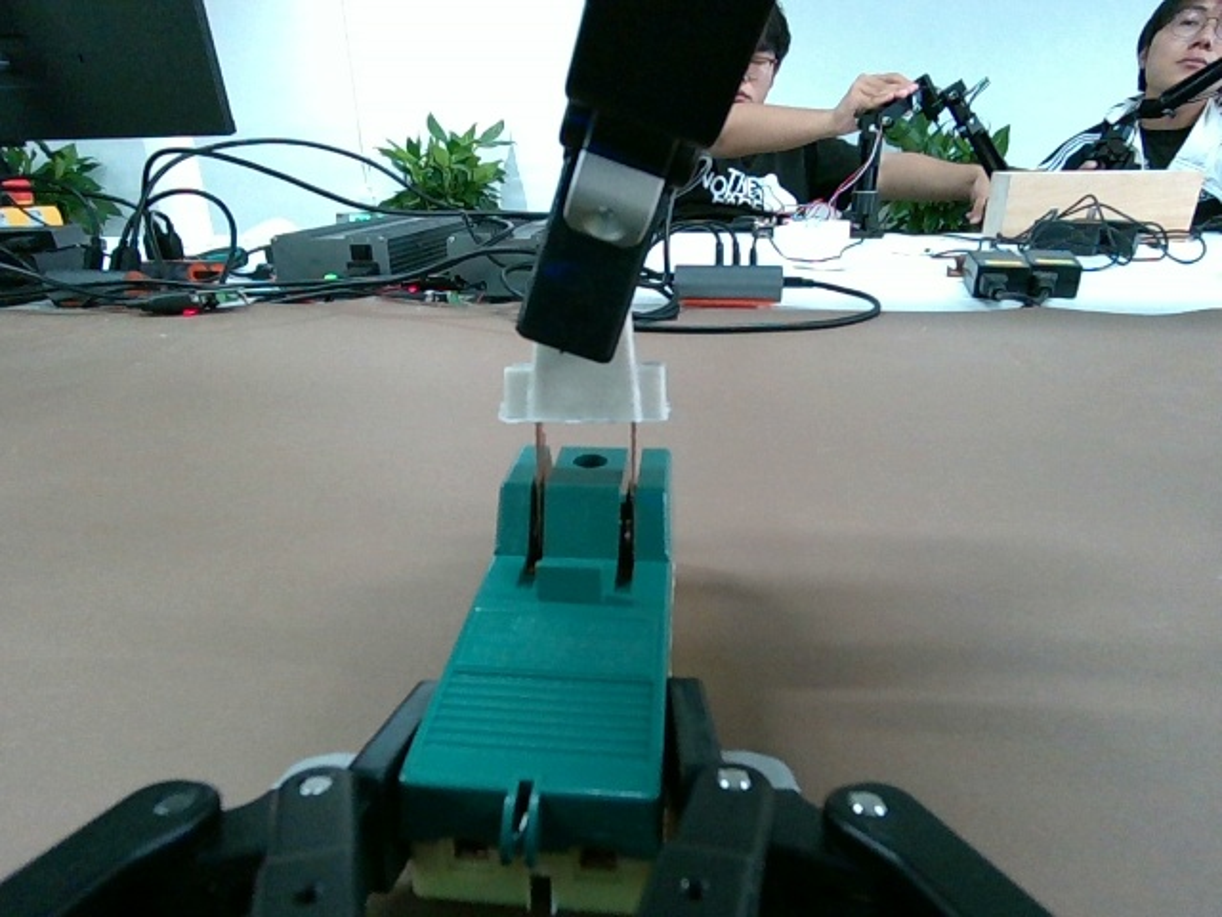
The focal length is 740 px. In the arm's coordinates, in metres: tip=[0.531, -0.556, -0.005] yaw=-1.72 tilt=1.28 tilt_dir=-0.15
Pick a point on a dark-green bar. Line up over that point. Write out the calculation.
Dark-green bar: pixel (554, 667)
Where the gripper would land: (569, 747)
Offset right in the picture ≈ 0.000 m
Offset up in the picture ≈ -0.010 m (measured in the arm's xy plane; from this camera angle, the point appears above the landing spot)
Picture right, in the arm's axes = (cos(yaw), sin(yaw)) = (cos(-1.72), sin(-1.72)) = (-0.149, -0.989)
Picture up, in the arm's axes = (-sin(yaw), cos(yaw)) = (0.989, -0.149)
Move = offset right * picture right + offset up * picture up = 0.000 * (-0.149, -0.989) + (-0.010) * (0.989, -0.149) = (-0.010, 0.001) m
Goal = tip + move = (0.531, -0.556) + (-0.010, 0.001) = (0.521, -0.555) m
Distance to move = sqrt((-0.010)^2 + 0.001^2) = 0.010 m
Lined up before the move (within 0.02 m)? 0.010 < 0.02, so yes
